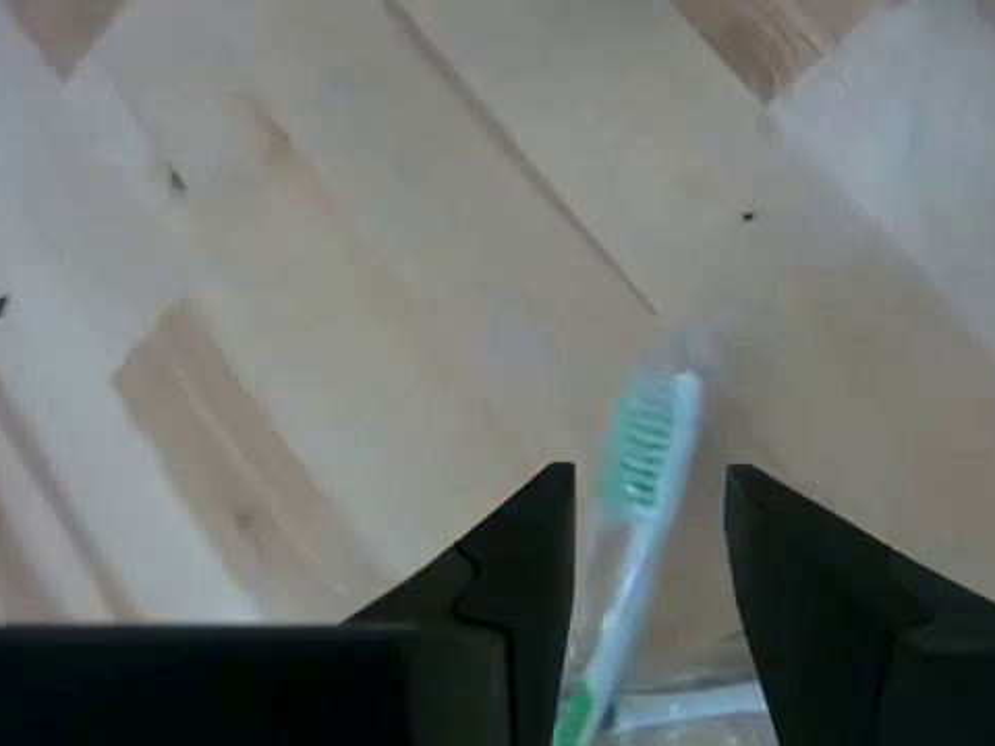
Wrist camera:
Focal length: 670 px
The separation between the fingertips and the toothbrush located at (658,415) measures 1.3 inches.
